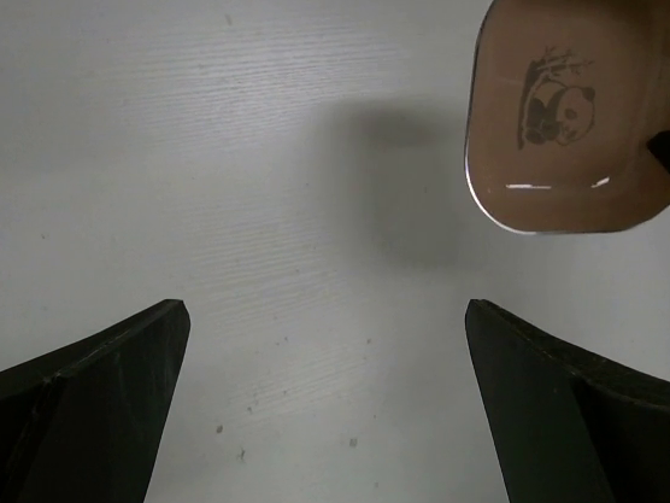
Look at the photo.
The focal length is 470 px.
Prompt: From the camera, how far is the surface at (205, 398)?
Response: Roughly 331 mm.

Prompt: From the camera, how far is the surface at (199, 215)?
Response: Roughly 320 mm.

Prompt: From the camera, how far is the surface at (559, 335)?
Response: Roughly 446 mm.

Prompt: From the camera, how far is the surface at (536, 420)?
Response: Roughly 97 mm.

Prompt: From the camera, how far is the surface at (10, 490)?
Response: Roughly 72 mm.

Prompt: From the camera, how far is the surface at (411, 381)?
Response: Roughly 390 mm.

